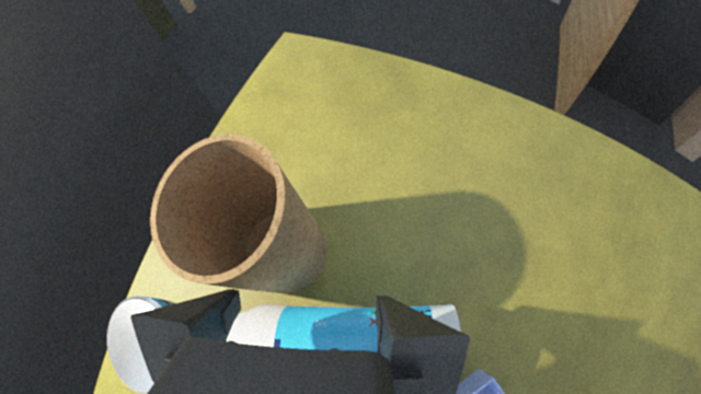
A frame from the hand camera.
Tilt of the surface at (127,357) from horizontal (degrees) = 0
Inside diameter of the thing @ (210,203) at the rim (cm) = 6.8
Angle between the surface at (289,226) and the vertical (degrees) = 2
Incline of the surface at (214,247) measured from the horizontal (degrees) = 88
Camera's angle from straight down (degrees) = 21
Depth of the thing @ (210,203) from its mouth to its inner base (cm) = 10.9
